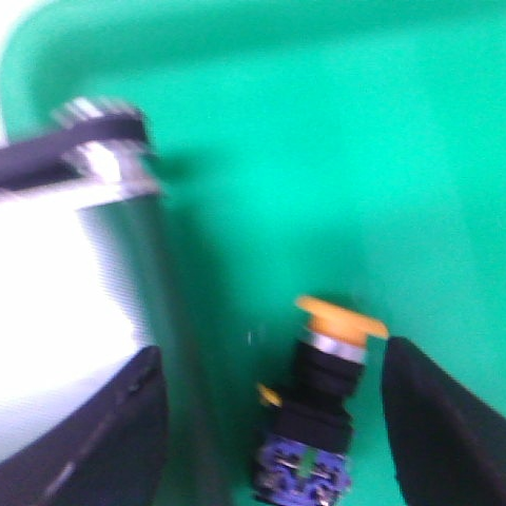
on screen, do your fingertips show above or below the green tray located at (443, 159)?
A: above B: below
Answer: B
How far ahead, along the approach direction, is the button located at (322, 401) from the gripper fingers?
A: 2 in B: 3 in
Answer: B
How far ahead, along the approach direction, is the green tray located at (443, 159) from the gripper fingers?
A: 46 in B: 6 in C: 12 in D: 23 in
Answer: B
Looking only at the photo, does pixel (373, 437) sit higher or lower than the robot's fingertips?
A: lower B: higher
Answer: A
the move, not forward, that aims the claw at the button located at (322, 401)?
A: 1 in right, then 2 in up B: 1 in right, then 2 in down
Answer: B
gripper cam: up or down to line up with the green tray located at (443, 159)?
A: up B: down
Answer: A
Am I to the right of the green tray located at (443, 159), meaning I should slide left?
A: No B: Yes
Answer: A
